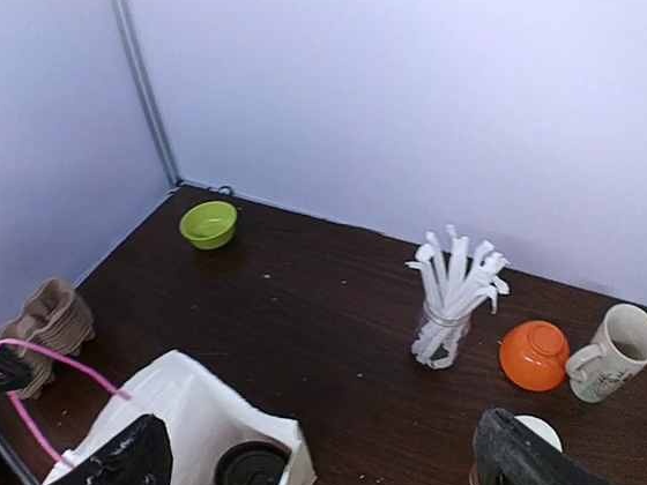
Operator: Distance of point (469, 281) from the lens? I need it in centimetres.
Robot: 41.0
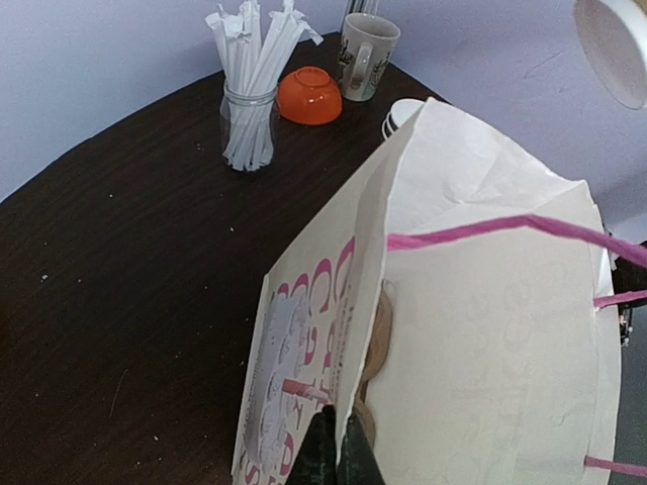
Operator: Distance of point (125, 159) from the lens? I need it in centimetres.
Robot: 41.2
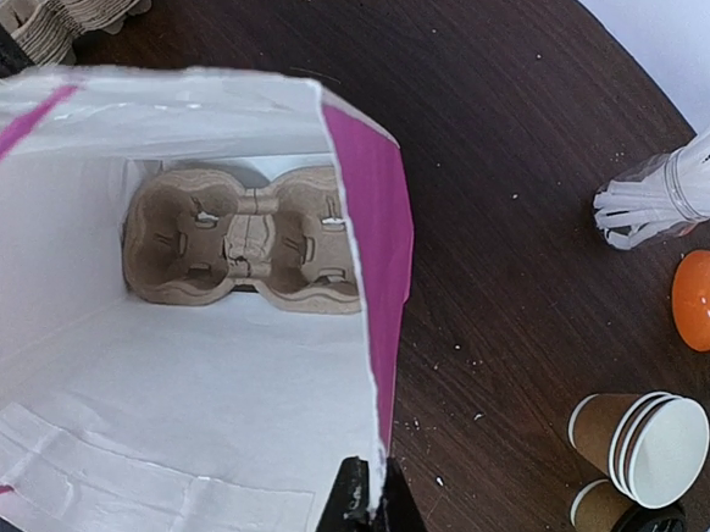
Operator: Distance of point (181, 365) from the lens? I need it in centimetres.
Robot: 21.0
